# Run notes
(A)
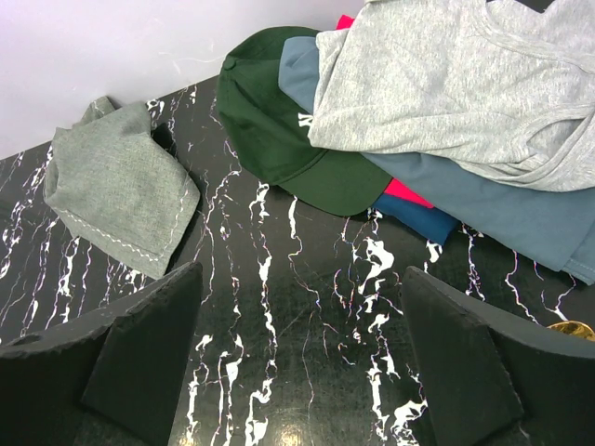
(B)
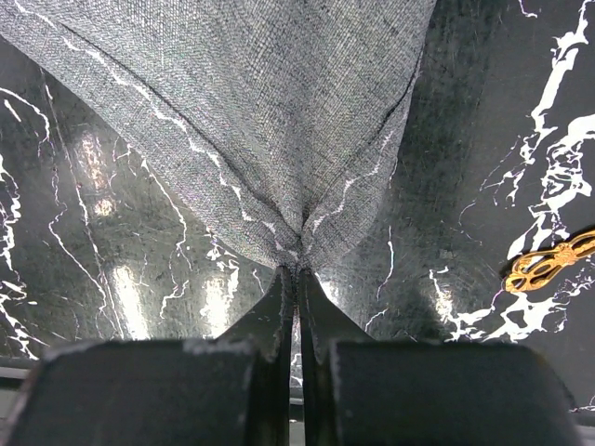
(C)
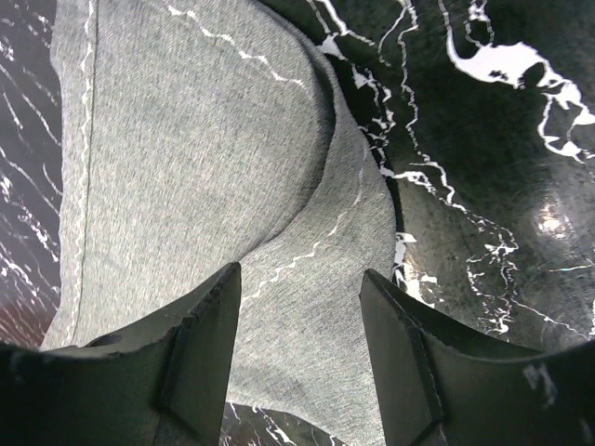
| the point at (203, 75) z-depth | 19.6 centimetres |
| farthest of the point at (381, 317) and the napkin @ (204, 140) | the napkin @ (204, 140) |
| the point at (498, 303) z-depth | 18.2 centimetres |
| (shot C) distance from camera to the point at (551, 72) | 13.3 centimetres |
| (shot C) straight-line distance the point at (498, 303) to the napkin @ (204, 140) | 18.2 centimetres |
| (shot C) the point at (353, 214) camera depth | 18.6 centimetres |
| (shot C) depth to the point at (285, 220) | 21.5 centimetres |
